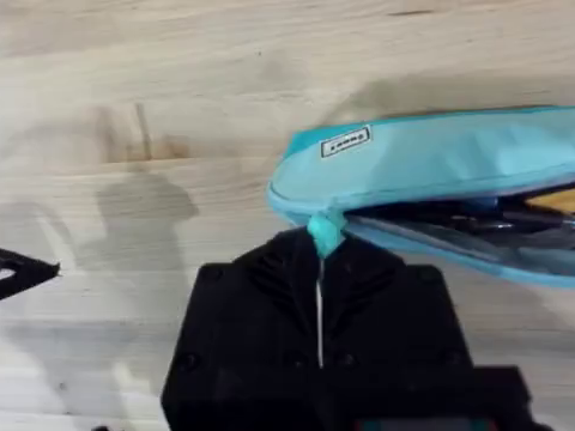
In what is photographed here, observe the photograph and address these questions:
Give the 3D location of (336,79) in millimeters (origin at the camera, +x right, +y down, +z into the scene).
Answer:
(35, -99, 315)

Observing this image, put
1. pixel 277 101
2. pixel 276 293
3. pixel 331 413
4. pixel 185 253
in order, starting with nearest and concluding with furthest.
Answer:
pixel 331 413, pixel 276 293, pixel 277 101, pixel 185 253

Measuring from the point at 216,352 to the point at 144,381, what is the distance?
0.32 metres

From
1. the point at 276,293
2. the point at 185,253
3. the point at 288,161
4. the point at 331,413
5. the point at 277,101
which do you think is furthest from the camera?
the point at 185,253

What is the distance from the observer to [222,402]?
0.327ft

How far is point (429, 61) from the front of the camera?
0.975ft

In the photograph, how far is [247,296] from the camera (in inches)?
5.42

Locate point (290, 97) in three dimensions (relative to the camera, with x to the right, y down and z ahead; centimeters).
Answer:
(0.2, -8.8, 32.4)

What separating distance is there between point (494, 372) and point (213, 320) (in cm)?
7.6

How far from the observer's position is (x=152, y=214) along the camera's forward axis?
367mm

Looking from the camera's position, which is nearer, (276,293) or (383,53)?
(276,293)

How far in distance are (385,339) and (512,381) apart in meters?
0.03

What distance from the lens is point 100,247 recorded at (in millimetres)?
384

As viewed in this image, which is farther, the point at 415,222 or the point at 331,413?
the point at 415,222

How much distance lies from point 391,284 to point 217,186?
0.767 ft

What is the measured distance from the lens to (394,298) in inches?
5.18

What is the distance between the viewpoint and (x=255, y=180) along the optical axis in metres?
0.34

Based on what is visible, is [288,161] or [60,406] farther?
[60,406]

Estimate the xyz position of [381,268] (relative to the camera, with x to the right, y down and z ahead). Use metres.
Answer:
(0.032, 0.018, 0.145)

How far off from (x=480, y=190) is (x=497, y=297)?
0.419 feet

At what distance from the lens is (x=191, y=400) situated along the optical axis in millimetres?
102

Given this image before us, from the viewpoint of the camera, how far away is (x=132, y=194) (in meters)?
0.37

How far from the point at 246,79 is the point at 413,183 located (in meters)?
0.17
